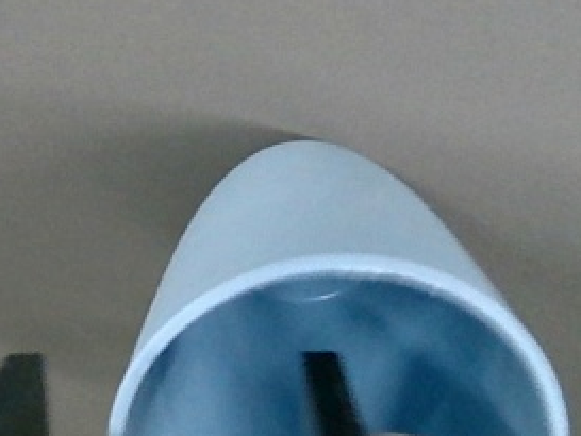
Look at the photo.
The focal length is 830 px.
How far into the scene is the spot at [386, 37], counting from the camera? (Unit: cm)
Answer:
22.3 cm from the camera.
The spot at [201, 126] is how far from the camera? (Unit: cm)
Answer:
The spot at [201, 126] sits about 23.0 cm away.
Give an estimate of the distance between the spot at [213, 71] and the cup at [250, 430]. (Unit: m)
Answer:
Straight line: 0.094 m.
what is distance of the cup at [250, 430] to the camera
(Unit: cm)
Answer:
Estimated at 20.0 cm.
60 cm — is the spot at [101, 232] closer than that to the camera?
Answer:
Yes
